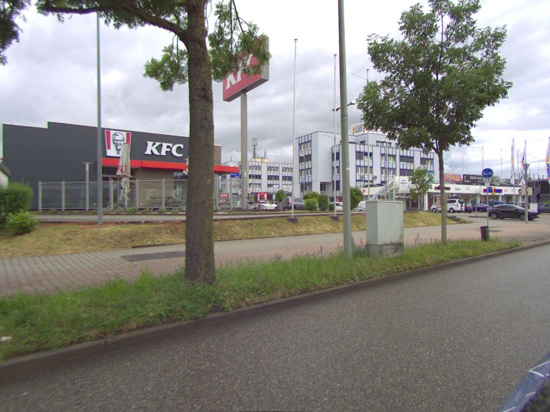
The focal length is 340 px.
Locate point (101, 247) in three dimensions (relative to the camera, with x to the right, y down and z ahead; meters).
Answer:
(-5.02, 1.15, 9.74)

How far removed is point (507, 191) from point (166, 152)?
65.2 metres

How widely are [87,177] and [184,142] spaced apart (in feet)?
28.5

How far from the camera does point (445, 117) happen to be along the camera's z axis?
10672mm

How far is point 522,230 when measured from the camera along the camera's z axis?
59.4 feet

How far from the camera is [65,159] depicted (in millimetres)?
22077

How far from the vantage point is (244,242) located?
11554mm

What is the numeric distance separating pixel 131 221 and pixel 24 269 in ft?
17.5

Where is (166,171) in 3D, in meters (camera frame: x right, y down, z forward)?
(-8.31, -2.56, 25.90)

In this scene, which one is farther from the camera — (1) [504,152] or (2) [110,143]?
(1) [504,152]

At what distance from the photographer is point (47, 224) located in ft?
40.7

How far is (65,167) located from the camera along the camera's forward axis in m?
22.1

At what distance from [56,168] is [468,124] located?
2307 cm

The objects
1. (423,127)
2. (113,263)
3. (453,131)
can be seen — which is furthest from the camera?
(423,127)

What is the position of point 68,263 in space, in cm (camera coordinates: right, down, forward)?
(-466, 125, 761)

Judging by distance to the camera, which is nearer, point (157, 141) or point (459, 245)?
point (459, 245)

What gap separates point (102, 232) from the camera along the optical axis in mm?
10616

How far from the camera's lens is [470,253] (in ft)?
30.5

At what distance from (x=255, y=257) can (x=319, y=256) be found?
1.64m

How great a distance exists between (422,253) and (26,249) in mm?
10355

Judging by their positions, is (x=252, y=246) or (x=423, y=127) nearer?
(x=252, y=246)

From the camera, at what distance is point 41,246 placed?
9.39m

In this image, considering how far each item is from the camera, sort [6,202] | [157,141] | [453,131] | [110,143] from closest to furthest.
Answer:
[453,131] → [6,202] → [110,143] → [157,141]
